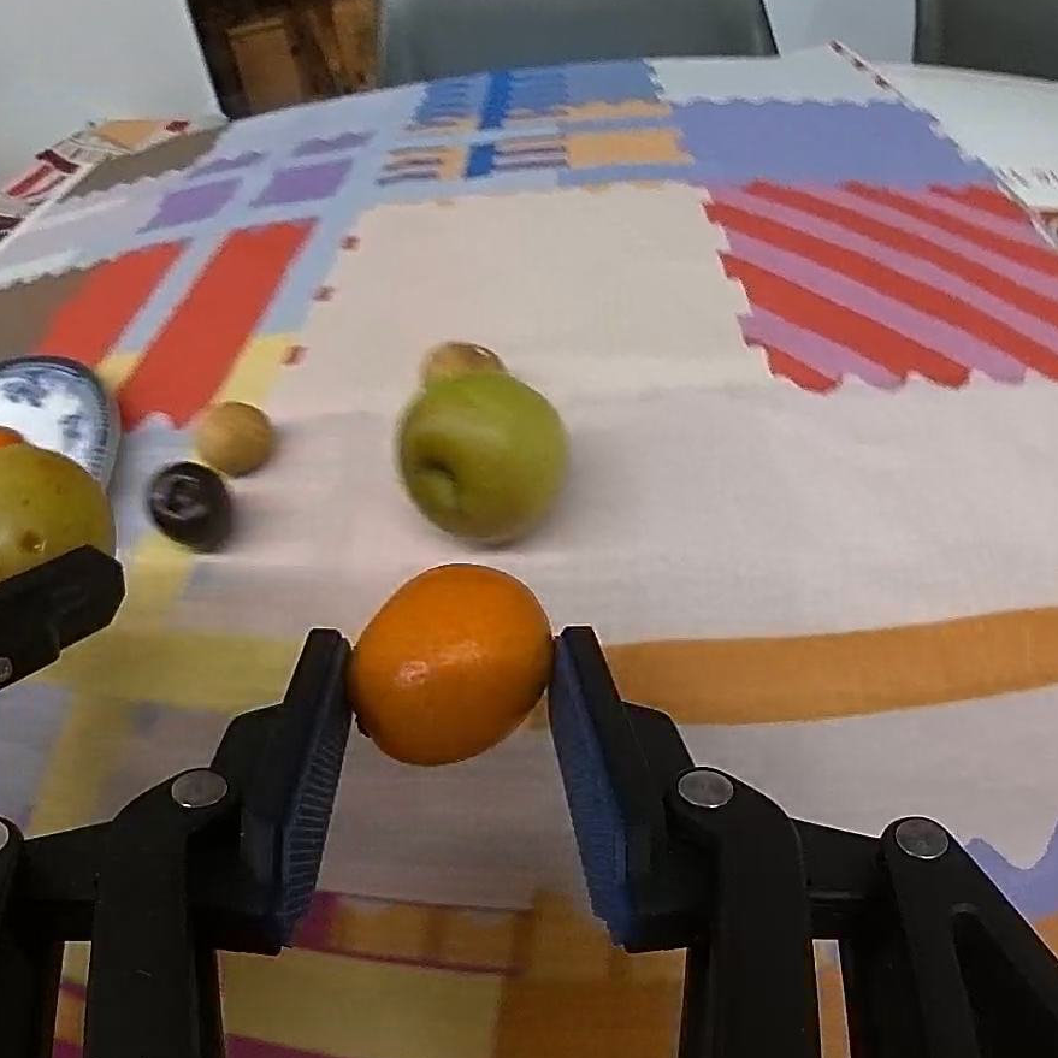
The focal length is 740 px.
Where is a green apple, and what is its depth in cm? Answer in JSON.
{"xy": [482, 449], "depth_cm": 19.3}
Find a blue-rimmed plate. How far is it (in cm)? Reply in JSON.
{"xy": [47, 400], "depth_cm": 31.3}
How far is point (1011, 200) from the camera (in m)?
0.32
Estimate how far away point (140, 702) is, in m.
0.20
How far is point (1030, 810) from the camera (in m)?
0.12
